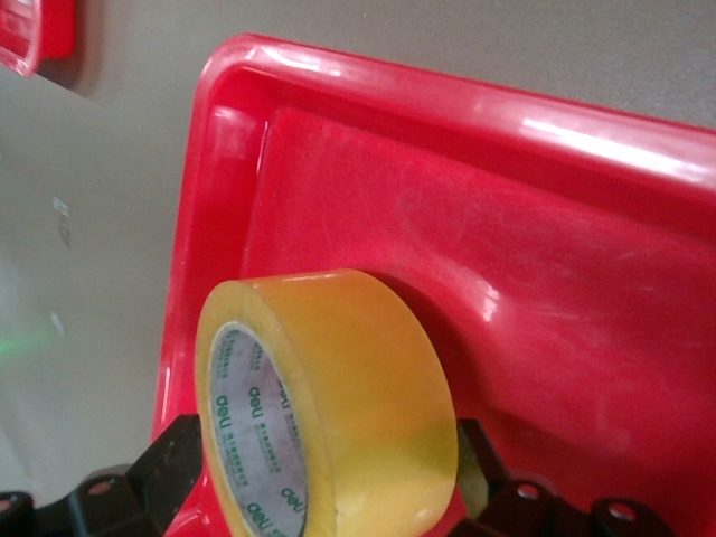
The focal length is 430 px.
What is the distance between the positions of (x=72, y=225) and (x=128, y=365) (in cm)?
14.9

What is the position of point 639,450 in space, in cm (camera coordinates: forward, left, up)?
(12.9, -8.4, -5.4)

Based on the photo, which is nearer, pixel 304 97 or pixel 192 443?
pixel 192 443

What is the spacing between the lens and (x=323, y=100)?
165 millimetres

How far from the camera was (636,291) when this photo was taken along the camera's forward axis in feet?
0.408

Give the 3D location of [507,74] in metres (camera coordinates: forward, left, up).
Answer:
(0.142, -0.048, 0.065)

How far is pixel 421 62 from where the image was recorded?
0.528ft

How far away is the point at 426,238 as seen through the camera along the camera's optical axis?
166mm

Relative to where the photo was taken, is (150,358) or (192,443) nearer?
(192,443)

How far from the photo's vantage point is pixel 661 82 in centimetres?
11.7

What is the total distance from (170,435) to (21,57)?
375 mm

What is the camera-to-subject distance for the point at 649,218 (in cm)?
11.5

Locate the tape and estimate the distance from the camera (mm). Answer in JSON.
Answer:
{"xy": [324, 408], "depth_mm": 114}

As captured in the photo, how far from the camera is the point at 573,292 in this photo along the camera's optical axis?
13.5cm

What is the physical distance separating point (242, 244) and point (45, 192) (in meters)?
0.332

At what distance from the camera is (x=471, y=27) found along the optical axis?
148mm

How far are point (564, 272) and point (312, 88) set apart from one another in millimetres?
107

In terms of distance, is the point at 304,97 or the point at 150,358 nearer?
the point at 304,97
